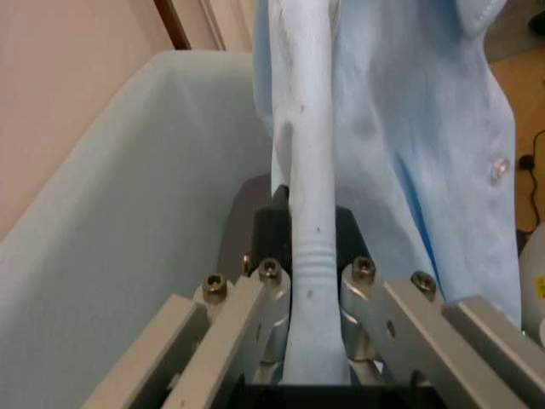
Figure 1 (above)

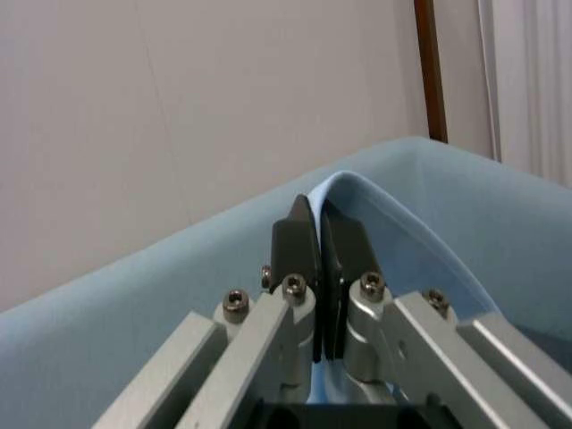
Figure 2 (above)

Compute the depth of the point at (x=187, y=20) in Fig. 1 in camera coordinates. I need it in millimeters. roughly 1043 mm
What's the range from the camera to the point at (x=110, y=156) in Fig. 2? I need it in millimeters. roughly 572 mm
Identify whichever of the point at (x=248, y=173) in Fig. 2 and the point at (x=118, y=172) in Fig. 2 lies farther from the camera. the point at (x=248, y=173) in Fig. 2
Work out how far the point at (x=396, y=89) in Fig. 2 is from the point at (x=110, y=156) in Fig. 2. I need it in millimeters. roughly 787 mm
